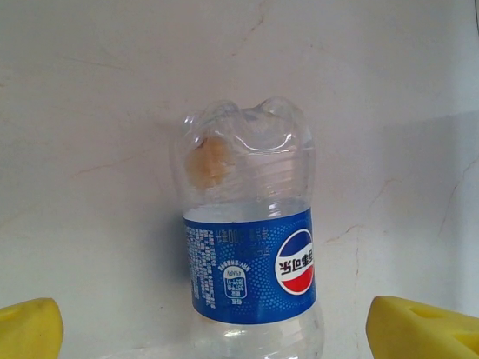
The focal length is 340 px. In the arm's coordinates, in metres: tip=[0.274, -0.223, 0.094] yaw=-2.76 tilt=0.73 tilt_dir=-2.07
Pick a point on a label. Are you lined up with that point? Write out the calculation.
Label: pixel (251, 267)
Going straight down, the gripper lands at: (118, 264)
Offset right in the picture ≈ 0.033 m
Offset up in the picture ≈ 0.004 m
Picture right, in the arm's axes = (cos(yaw), sin(yaw)) = (cos(-2.76), sin(-2.76)) = (-0.928, -0.372)
Picture up, in the arm's axes = (-sin(yaw), cos(yaw)) = (0.372, -0.928)
Move = offset right · picture right + offset up · picture up = 0.033 · (-0.928, -0.372) + 0.004 · (0.372, -0.928) = (-0.029, -0.016) m
Target = tip + move = (0.274, -0.223) + (-0.029, -0.016) = (0.245, -0.239) m
Length of the move = √((-0.029)² + (-0.016)²) = 0.033 m
Lined up (within 0.02 m)? 0.033 ≥ 0.02, so no
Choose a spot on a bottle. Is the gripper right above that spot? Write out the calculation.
Bottle: pixel (243, 162)
Going straight down, the gripper lands at: (118, 264)
Offset right in the picture ≈ 0.034 m
Offset up in the picture ≈ 0.045 m
Picture right, in the arm's axes = (cos(yaw), sin(yaw)) = (cos(-2.76), sin(-2.76)) = (-0.928, -0.372)
Picture up, in the arm's axes = (-sin(yaw), cos(yaw)) = (0.372, -0.928)
Move = offset right · picture right + offset up · picture up = 0.034 · (-0.928, -0.372) + 0.045 · (0.372, -0.928) = (-0.015, -0.054) m
Target = tip + move = (0.274, -0.223) + (-0.015, -0.054) = (0.259, -0.277) m
Length of the move = √((-0.015)² + (-0.054)²) = 0.056 m
Lined up (within 0.02 m)? 0.056 ≥ 0.02, so no
